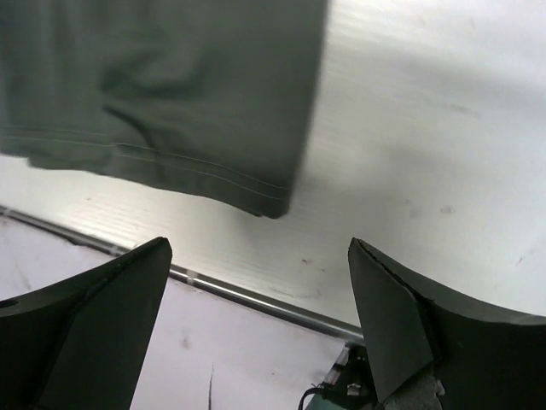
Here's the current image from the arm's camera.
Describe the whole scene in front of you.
A dark cloth with a stitched hem lies on a pale, slightly marked surface, and a thin metal rail runs diagonally along the edge of that surface. Beyond the rail is another whitish, scuffed area, with some black parts and a cable near the bottom. My two black gripper fingers reach in from the lower corners.
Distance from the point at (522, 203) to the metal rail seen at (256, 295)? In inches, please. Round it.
7 inches
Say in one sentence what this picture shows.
A piece of dark grey-green fabric with a stitched hem lies on a pale, shiny surface, seen from above between your two black gripper fingers.
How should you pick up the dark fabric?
Pinch the cloth gently at its hemmed corner and lift it slowly so it doesn't slip.
